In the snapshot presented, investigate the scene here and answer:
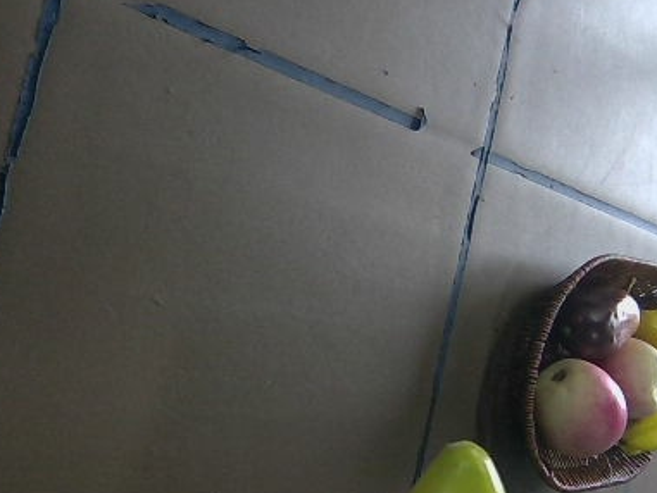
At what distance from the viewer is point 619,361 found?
2.561 feet

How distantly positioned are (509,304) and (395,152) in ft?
0.694

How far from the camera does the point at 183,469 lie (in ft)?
1.653

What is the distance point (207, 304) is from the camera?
500 millimetres

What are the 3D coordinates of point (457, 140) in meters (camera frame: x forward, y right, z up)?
(0.653, 0.105, 0.087)

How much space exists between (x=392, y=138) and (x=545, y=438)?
31.3cm

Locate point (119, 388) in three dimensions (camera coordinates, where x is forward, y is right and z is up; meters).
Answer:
(0.464, -0.120, -0.082)

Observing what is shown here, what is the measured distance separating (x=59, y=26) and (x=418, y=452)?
438mm

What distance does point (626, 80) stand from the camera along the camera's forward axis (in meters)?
0.836

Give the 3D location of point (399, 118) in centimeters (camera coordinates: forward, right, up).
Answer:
(60.0, 5.3, 9.7)

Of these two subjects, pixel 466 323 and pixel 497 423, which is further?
pixel 497 423

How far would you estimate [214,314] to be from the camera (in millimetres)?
504

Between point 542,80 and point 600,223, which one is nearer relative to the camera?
point 542,80

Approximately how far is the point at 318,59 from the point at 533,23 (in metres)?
0.263

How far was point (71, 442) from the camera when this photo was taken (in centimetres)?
44.7

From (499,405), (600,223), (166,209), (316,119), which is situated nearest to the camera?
(166,209)

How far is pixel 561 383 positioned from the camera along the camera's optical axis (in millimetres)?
702

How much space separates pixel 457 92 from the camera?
0.645 m

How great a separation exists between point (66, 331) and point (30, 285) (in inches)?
1.36

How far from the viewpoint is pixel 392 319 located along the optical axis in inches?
24.59

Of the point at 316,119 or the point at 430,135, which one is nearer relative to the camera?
the point at 316,119

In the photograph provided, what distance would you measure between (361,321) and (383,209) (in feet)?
0.280

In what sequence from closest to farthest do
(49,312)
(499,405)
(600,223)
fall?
(49,312)
(499,405)
(600,223)
